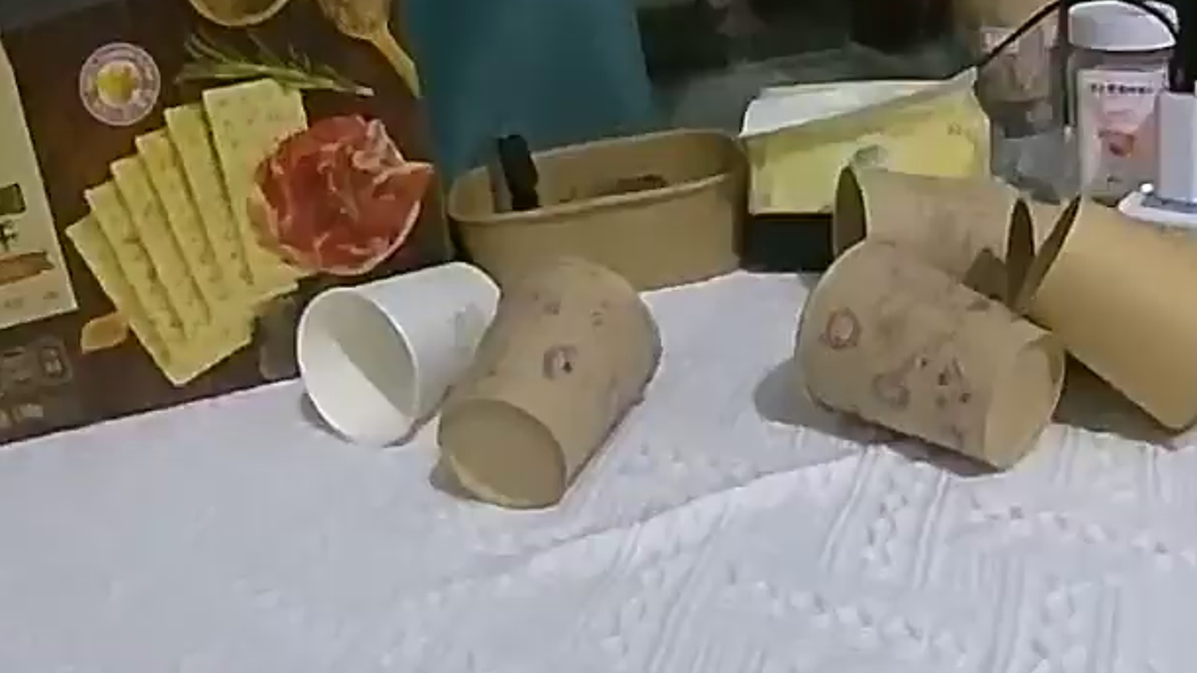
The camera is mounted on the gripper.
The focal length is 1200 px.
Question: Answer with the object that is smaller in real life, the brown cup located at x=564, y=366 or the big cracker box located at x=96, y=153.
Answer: the brown cup

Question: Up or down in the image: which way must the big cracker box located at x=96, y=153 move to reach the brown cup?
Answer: down

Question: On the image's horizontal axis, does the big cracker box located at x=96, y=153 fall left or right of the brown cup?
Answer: left

